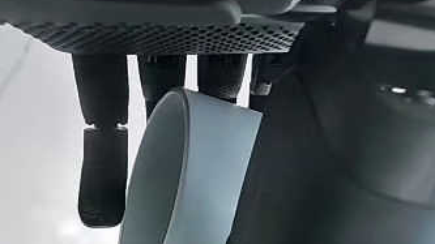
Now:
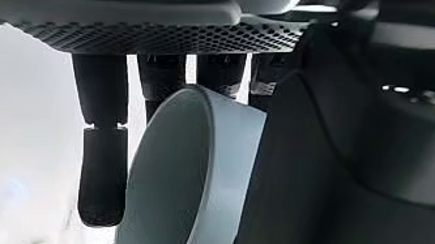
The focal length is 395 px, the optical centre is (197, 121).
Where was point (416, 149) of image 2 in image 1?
on the gripper
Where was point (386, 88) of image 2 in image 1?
on the gripper
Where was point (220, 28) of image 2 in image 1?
on the gripper
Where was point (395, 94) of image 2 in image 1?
on the gripper
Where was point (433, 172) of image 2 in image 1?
on the gripper
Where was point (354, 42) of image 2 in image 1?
on the gripper
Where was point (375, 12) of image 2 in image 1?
on the gripper
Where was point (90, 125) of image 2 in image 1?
on the gripper
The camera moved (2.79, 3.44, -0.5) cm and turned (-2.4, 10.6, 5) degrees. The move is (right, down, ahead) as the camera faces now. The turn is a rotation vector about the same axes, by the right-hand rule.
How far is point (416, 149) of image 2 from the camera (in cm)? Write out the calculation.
In image 1: it moves with the camera, so can't triangulate
Depth ≈ 5.0 cm
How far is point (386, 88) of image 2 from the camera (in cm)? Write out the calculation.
In image 1: it moves with the camera, so can't triangulate
Depth ≈ 5.0 cm
